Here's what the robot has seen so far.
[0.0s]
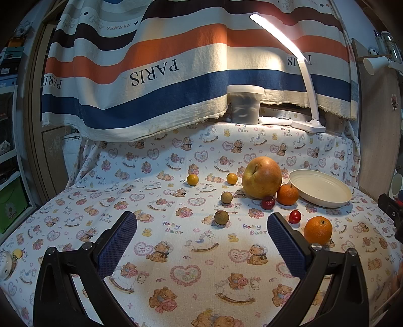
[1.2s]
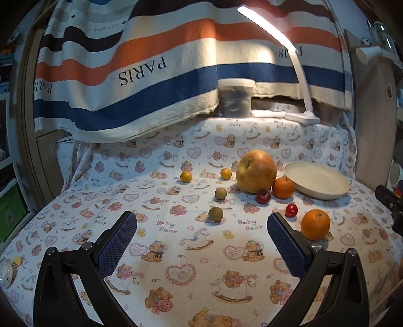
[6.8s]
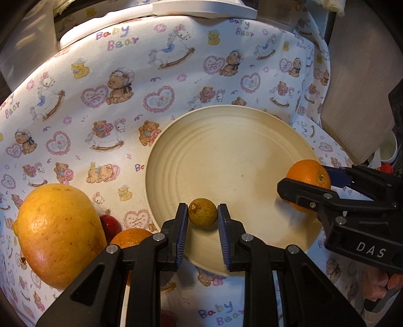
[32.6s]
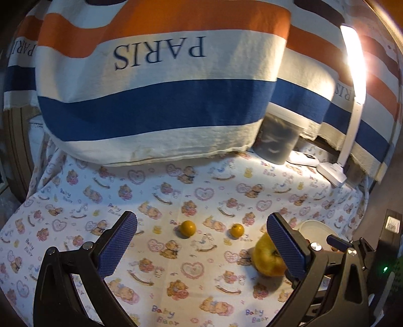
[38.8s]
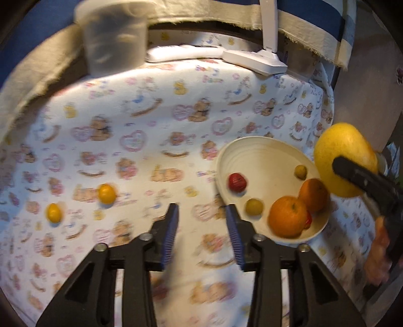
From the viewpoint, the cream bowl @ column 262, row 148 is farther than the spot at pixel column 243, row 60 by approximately 9 centimetres.
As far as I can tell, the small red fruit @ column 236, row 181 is 19 centimetres from the camera.
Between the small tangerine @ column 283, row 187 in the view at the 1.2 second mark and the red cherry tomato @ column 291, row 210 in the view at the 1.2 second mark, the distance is 6 centimetres.
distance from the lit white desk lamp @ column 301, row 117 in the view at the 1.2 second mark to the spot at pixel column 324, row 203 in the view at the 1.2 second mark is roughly 25 centimetres
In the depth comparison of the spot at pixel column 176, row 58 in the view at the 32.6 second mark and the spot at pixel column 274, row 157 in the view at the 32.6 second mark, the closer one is the spot at pixel column 176, row 58 in the view at the 32.6 second mark.
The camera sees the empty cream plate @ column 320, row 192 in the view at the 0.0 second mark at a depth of 31 centimetres.
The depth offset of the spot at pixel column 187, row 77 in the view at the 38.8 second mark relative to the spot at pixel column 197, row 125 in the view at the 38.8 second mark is -6 centimetres.
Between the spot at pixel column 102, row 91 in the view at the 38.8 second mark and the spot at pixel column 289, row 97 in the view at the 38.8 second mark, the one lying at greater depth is the spot at pixel column 289, row 97 in the view at the 38.8 second mark.
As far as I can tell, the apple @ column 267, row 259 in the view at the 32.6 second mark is 19 centimetres from the camera.
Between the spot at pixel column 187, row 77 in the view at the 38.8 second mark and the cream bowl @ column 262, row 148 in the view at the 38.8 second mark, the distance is 18 centimetres.
